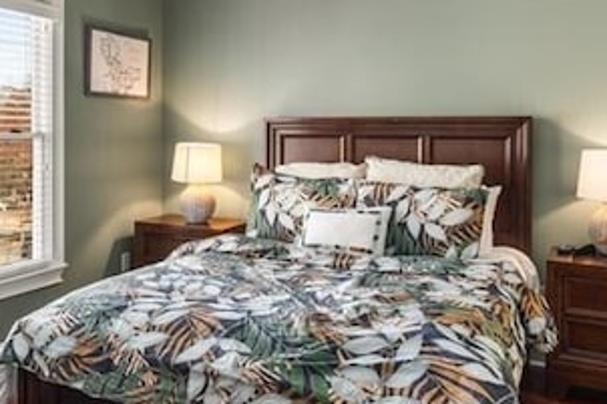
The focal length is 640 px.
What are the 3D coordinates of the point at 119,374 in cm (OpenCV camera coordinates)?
(-63, 59, 220)

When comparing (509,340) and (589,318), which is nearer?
(509,340)

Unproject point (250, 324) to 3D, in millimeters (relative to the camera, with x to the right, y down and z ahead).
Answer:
(-189, 409, 2220)

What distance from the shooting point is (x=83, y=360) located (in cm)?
226

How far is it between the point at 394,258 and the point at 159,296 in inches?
50.0

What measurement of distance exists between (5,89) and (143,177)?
139 cm

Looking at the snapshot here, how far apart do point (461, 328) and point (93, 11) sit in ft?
10.1

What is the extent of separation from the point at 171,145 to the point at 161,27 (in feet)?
3.01

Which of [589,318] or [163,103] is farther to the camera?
[163,103]

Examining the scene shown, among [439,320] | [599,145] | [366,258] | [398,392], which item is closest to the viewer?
[398,392]

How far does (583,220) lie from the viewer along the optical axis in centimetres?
386

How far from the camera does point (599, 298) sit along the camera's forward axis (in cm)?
346

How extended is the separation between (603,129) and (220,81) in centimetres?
246

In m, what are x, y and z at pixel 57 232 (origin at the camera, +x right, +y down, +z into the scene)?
(-1.53, 0.19, 3.87)

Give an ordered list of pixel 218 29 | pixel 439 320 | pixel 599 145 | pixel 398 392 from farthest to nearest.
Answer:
pixel 218 29 > pixel 599 145 > pixel 439 320 > pixel 398 392

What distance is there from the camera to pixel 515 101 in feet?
12.9

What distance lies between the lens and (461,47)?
13.2 feet

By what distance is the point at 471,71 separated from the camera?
13.1 feet

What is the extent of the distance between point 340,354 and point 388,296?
1.93 feet

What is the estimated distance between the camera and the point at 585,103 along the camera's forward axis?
380 cm

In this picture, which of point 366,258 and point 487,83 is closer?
point 366,258

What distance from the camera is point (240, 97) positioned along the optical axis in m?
4.59

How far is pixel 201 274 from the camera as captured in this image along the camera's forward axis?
2.86m
